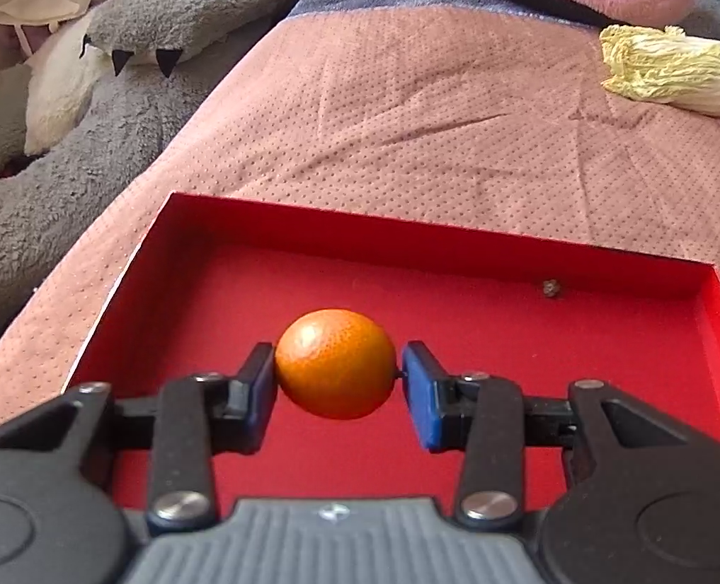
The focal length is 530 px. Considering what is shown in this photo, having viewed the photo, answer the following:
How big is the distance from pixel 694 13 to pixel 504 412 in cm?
85.3

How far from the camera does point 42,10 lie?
0.865 meters

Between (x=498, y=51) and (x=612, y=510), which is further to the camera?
(x=498, y=51)

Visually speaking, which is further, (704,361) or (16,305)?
(16,305)

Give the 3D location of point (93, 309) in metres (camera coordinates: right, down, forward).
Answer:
(-0.152, 0.013, 0.275)

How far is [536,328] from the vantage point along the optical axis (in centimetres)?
27.7

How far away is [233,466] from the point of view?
22.2cm

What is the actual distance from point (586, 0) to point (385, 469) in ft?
1.717

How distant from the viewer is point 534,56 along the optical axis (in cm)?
45.6

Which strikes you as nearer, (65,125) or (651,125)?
(651,125)

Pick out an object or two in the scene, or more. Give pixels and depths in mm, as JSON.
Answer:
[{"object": "red tray", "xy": [471, 244], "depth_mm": 281}, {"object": "napa cabbage", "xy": [697, 82], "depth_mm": 399}, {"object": "pink dotted bedspread", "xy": [471, 117], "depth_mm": 384}, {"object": "orange mandarin", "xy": [336, 373], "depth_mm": 135}]

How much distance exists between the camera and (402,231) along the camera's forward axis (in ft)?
0.917

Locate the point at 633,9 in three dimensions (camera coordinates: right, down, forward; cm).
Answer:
(30.7, -29.8, 45.9)

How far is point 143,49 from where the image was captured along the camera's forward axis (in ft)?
2.181

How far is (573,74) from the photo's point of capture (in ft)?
1.466

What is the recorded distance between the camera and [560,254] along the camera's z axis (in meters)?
0.279

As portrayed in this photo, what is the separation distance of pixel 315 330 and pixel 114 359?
14.7 centimetres

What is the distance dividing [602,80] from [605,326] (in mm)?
296
